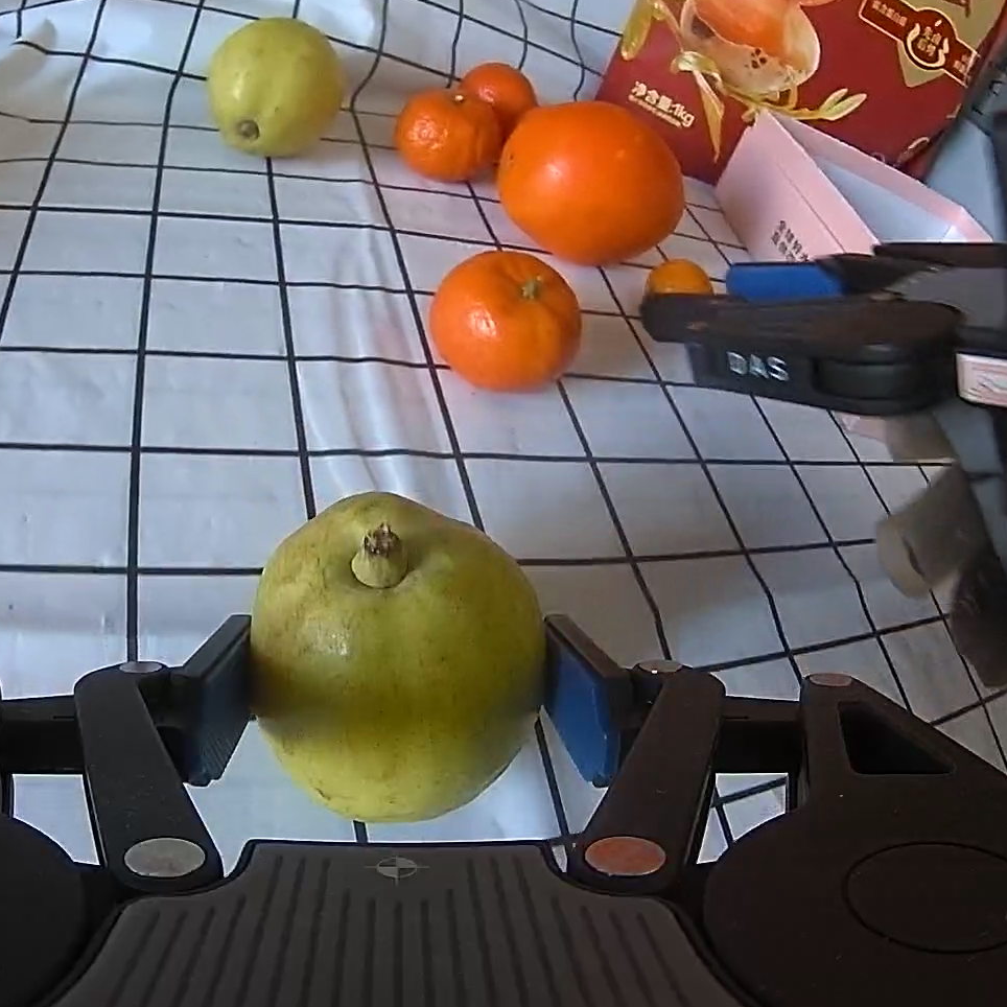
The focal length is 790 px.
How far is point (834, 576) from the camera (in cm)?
24.3
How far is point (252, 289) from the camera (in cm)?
26.5
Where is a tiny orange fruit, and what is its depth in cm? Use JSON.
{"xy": [446, 132], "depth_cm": 32.4}
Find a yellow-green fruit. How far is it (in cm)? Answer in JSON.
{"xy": [394, 622], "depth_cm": 11.6}
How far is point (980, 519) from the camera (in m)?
0.18
